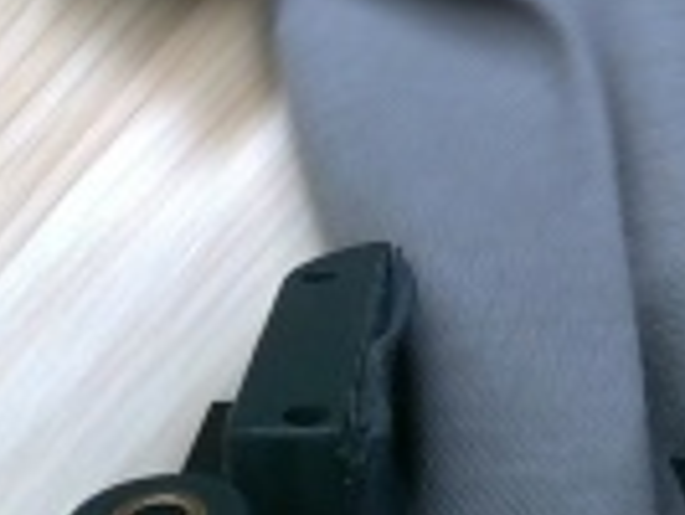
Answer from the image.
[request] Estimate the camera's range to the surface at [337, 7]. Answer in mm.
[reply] About 126 millimetres
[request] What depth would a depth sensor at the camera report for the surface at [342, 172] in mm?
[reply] About 116 millimetres
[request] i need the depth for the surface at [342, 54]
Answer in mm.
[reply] About 124 millimetres
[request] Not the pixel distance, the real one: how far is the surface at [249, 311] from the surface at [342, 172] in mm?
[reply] About 17 millimetres
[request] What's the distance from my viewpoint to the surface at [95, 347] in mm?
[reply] About 118 millimetres
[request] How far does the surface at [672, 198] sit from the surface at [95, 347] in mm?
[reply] About 62 millimetres
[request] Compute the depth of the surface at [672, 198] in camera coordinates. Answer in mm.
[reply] About 116 millimetres
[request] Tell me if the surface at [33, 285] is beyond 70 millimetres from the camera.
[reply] Yep
